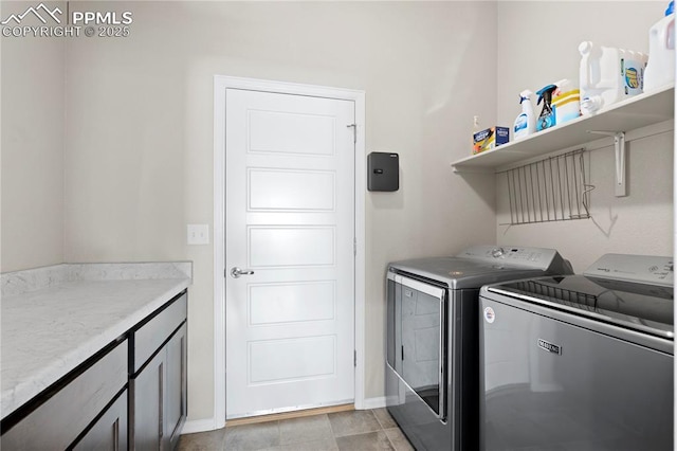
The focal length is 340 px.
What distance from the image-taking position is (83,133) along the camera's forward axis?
1890 millimetres

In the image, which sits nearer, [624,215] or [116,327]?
[116,327]

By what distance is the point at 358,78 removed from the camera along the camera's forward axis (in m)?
2.27

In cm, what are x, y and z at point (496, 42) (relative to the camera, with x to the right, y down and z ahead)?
(116, -134, 251)

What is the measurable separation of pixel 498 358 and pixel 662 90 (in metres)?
1.06

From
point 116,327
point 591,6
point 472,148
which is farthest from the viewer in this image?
point 472,148

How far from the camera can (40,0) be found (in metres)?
1.69

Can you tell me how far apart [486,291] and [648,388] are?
0.63 metres

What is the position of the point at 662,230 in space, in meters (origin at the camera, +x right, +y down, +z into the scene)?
(1.39, 0.02, 1.46)

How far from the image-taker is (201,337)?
2.01 metres

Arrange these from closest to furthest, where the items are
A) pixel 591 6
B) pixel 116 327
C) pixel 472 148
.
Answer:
pixel 116 327, pixel 591 6, pixel 472 148

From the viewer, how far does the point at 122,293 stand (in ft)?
4.75

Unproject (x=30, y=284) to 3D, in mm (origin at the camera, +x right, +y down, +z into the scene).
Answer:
(-1374, 262, 1525)

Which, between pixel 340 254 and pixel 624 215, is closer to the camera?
pixel 624 215

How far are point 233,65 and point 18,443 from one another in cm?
200

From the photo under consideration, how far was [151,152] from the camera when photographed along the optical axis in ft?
6.45

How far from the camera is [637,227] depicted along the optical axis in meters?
1.57

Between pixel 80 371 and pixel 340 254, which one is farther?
pixel 340 254

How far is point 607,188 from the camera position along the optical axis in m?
1.71

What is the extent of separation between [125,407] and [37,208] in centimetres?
114

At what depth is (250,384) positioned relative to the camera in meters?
2.10

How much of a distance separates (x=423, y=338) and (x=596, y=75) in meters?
1.36

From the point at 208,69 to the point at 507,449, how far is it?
238 cm
